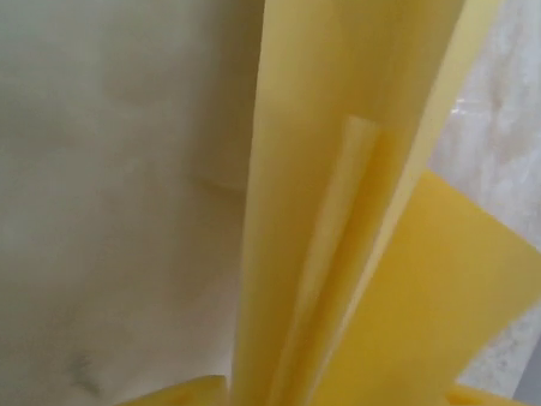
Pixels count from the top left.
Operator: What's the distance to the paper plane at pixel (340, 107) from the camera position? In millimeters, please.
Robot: 79
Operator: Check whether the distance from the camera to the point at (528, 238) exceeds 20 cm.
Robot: Yes
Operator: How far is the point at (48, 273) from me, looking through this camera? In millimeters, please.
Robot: 82
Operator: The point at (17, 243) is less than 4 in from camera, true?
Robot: Yes
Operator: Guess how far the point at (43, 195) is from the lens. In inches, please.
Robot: 3.1
